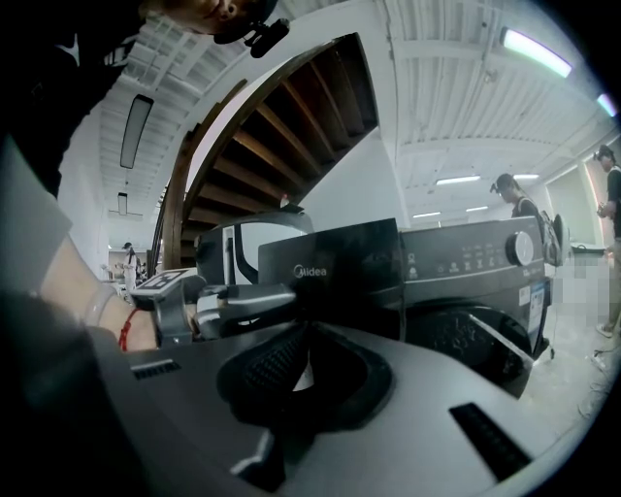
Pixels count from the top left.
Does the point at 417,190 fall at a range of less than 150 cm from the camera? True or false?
False
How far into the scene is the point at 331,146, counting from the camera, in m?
1.597 m
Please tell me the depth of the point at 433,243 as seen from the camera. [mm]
218 mm
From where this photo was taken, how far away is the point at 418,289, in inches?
8.9 in
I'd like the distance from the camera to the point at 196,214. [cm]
119.3 cm
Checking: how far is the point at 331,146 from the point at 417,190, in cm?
291.3 cm
